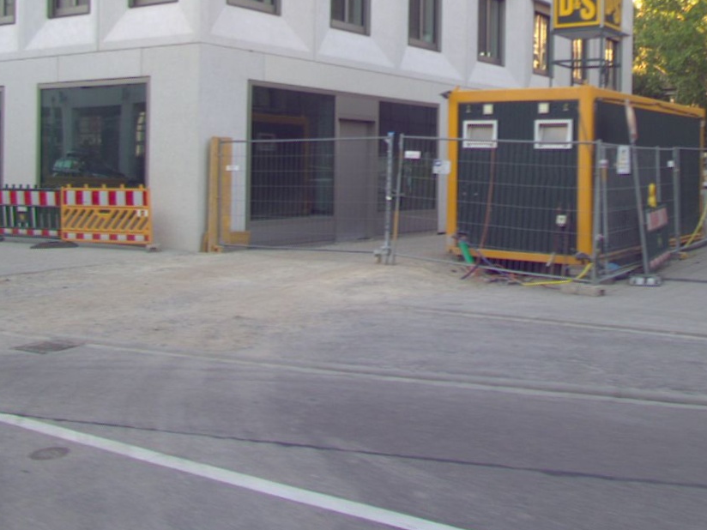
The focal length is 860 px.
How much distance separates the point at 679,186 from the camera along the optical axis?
1485 cm

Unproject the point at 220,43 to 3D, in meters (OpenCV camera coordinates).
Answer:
(-2.32, -3.82, 15.11)

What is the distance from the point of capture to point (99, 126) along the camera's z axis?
150ft

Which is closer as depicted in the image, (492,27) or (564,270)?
(564,270)

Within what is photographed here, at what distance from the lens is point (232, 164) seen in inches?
609

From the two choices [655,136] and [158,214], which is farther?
[158,214]

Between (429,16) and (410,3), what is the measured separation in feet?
4.91

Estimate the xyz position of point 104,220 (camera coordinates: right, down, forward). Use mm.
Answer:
(-4335, -786, 15568)

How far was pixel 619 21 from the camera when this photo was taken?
1484cm

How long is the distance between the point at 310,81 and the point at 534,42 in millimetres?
11002

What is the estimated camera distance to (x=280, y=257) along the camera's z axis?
49.0ft

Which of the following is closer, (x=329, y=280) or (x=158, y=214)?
(x=329, y=280)

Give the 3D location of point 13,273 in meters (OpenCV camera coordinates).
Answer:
(-4.82, 0.07, 12.88)

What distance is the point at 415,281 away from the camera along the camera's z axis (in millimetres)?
11989

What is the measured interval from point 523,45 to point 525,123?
1245 cm

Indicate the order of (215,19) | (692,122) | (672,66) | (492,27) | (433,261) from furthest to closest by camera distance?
1. (672,66)
2. (492,27)
3. (692,122)
4. (215,19)
5. (433,261)

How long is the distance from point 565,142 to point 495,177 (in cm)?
121

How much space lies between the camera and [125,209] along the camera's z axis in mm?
15404

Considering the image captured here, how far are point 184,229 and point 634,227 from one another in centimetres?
767

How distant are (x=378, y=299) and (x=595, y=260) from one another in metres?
3.62

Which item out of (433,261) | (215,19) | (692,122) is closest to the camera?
(433,261)

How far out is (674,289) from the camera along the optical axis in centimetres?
1168

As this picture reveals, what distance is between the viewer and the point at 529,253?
1283 cm
